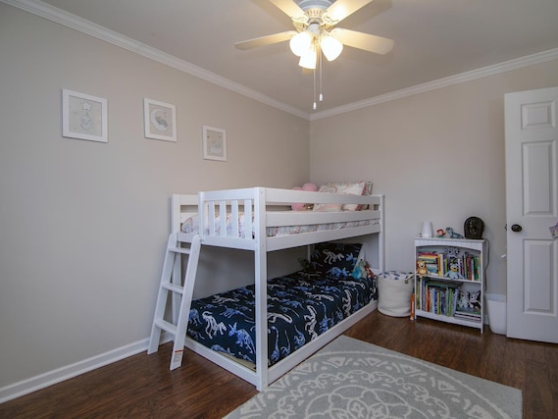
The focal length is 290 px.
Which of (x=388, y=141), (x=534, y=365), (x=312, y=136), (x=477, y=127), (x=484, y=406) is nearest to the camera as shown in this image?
(x=484, y=406)

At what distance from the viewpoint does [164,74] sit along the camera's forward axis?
251 cm

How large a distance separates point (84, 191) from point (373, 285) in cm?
280

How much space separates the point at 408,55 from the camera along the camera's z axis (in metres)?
2.43

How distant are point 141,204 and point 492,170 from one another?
318 cm

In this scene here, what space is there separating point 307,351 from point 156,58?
2.64 metres

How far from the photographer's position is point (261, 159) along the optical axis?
338 centimetres

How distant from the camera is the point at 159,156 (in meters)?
2.47

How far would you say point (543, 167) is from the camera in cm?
221

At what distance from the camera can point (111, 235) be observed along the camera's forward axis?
2202 mm

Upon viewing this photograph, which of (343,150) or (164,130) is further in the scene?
(343,150)

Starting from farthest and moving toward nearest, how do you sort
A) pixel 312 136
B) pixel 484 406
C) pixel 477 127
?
pixel 312 136, pixel 477 127, pixel 484 406

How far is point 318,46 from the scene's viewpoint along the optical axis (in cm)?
205

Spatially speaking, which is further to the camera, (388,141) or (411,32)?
(388,141)

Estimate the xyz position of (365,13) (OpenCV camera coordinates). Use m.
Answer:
(0.58, -1.31, 1.90)

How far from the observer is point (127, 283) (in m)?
2.28

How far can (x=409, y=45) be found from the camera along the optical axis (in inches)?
89.6

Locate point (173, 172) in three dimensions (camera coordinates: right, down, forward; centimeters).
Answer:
(-92, -32, 255)

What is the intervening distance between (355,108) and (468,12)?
1.74 m

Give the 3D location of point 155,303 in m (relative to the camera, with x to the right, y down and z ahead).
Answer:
(-1.01, 0.77, 2.42)

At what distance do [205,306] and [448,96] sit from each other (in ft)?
10.2

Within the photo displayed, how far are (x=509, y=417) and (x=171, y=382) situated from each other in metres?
1.97

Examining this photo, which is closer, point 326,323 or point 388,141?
point 326,323
